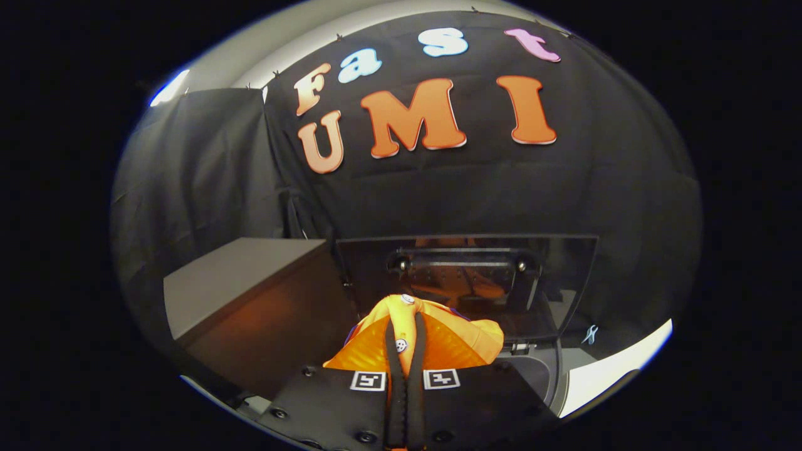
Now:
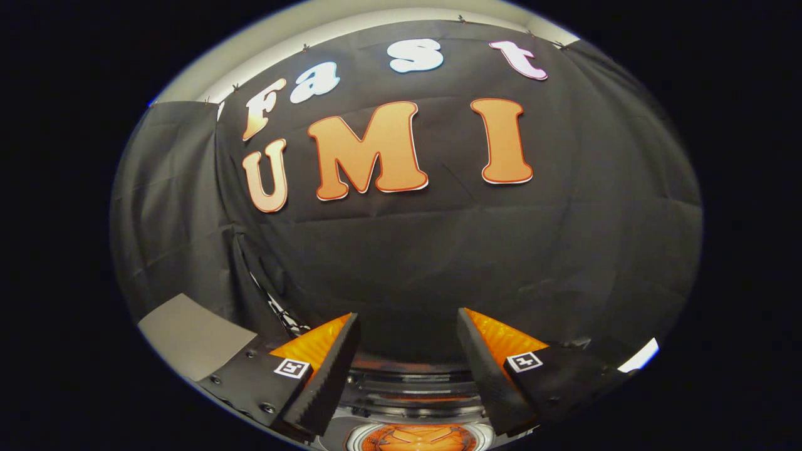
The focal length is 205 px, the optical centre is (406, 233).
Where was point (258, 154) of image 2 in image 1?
[314, 125]
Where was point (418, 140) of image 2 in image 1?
[455, 108]
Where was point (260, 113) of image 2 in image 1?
[311, 92]
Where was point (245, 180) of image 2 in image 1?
[301, 147]
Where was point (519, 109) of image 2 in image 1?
[538, 84]
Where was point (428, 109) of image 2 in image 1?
[461, 85]
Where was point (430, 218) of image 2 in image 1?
[469, 171]
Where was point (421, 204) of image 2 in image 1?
[461, 159]
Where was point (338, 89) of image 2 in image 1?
[382, 70]
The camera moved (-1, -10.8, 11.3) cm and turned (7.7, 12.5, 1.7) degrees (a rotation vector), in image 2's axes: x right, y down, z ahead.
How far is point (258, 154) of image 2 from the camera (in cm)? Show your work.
Match in image 1: (314, 125)
Lens distortion: too large to triangulate
Depth by eye ≈ 67.7 cm
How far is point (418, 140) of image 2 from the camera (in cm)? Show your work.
Match in image 1: (455, 108)
Lens distortion: too large to triangulate
Depth by eye ≈ 53.7 cm
